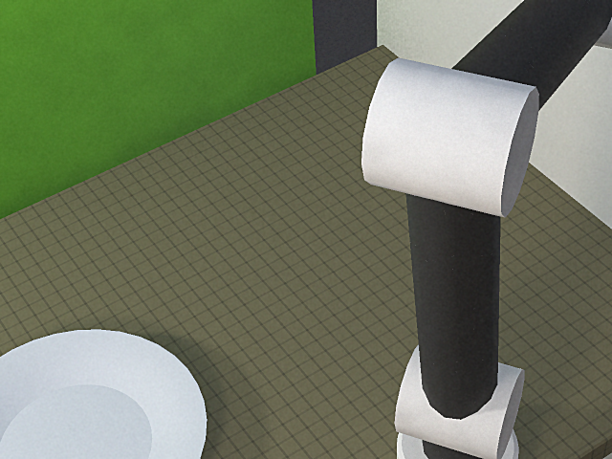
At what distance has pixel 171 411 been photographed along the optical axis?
3.633 feet

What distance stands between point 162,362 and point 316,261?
0.200 meters

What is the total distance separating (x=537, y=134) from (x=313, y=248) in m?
0.266

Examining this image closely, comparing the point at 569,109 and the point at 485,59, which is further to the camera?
the point at 569,109

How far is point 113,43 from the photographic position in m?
1.502

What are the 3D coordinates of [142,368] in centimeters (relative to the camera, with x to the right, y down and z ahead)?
(-15.0, 12.8, 114.1)

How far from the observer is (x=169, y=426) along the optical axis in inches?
43.23

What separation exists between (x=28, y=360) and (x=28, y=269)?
5.38 inches

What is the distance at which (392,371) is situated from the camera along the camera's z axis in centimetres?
114.1

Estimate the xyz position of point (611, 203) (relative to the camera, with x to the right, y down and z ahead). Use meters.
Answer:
(0.305, -0.026, 1.237)

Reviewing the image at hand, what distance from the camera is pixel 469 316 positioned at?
84.0cm

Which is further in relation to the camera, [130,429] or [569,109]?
[569,109]

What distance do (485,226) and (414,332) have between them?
0.419 meters

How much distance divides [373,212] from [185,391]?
11.78 inches

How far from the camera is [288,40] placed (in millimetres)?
1666

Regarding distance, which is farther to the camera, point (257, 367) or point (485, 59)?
point (257, 367)

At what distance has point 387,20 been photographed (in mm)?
1459

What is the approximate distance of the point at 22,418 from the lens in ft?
3.675

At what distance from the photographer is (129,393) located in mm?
1133

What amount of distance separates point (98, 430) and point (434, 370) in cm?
34.9

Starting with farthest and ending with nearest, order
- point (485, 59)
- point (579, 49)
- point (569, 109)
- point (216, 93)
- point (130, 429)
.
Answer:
point (216, 93) > point (569, 109) > point (130, 429) > point (579, 49) > point (485, 59)

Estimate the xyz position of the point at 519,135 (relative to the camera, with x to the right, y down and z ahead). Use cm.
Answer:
(12.1, -5.3, 70.3)

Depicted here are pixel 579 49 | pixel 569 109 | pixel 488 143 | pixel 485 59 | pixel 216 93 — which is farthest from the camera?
pixel 216 93
